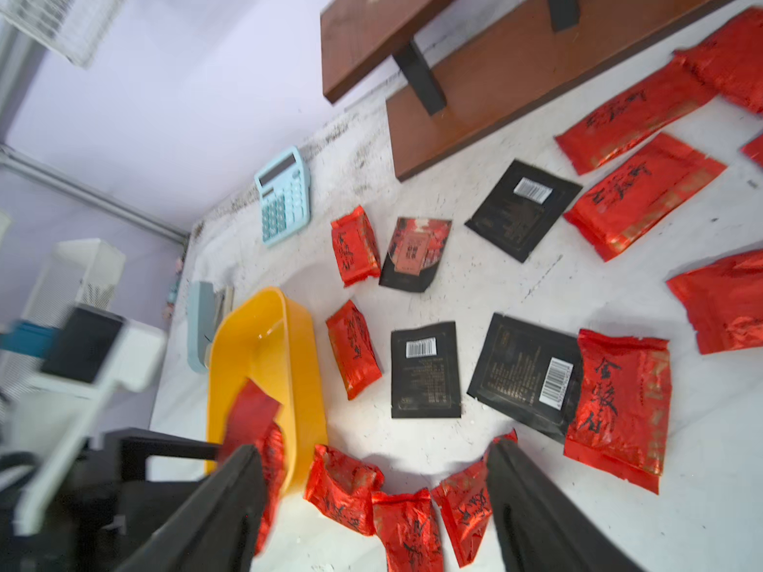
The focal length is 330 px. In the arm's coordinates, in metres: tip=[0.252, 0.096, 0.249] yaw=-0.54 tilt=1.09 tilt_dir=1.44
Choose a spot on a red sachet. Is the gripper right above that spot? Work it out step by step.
Red sachet: at (616, 435)
Spot straight below the gripper: (550, 460)
Gap right in the image ≈ 0.050 m
Gap up in the image ≈ 0.014 m
Image right, in the arm's axes = (cos(yaw), sin(yaw)) = (cos(-0.54), sin(-0.54)) = (0.858, -0.514)
Image up, in the arm's axes = (-sin(yaw), cos(yaw)) = (0.514, 0.858)
Move = gap right * image right + gap up * image up = 0.050 * (0.858, -0.514) + 0.014 * (0.514, 0.858) = (0.050, -0.014) m
Goal = tip + move = (0.252, 0.096) + (0.050, -0.014) = (0.302, 0.082) m
Distance to move = sqrt(0.050^2 + (-0.014)^2) = 0.052 m
Lined up (within 0.02 m)? 0.052 >= 0.02, so no
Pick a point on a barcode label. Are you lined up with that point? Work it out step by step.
Barcode label: at (561, 370)
Spot straight below the gripper: (550, 460)
Gap right in the image ≈ 0.024 m
Gap up in the image ≈ 0.062 m
Image right, in the arm's axes = (cos(yaw), sin(yaw)) = (cos(-0.54), sin(-0.54)) = (0.858, -0.514)
Image up, in the arm's axes = (-sin(yaw), cos(yaw)) = (0.514, 0.858)
Move = gap right * image right + gap up * image up = 0.024 * (0.858, -0.514) + 0.062 * (0.514, 0.858) = (0.052, 0.041) m
Goal = tip + move = (0.252, 0.096) + (0.052, 0.041) = (0.304, 0.137) m
Distance to move = sqrt(0.052^2 + 0.041^2) = 0.066 m
Lined up (within 0.02 m)? 0.066 >= 0.02, so no
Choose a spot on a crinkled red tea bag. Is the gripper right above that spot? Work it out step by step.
Crinkled red tea bag: at (755, 289)
Spot straight below the gripper: (550, 460)
Gap right in the image ≈ 0.146 m
Gap up in the image ≈ 0.092 m
Image right, in the arm's axes = (cos(yaw), sin(yaw)) = (cos(-0.54), sin(-0.54)) = (0.858, -0.514)
Image up, in the arm's axes = (-sin(yaw), cos(yaw)) = (0.514, 0.858)
Move = gap right * image right + gap up * image up = 0.146 * (0.858, -0.514) + 0.092 * (0.514, 0.858) = (0.173, 0.004) m
Goal = tip + move = (0.252, 0.096) + (0.173, 0.004) = (0.425, 0.100) m
Distance to move = sqrt(0.173^2 + 0.004^2) = 0.173 m
Lined up (within 0.02 m)? 0.173 >= 0.02, so no
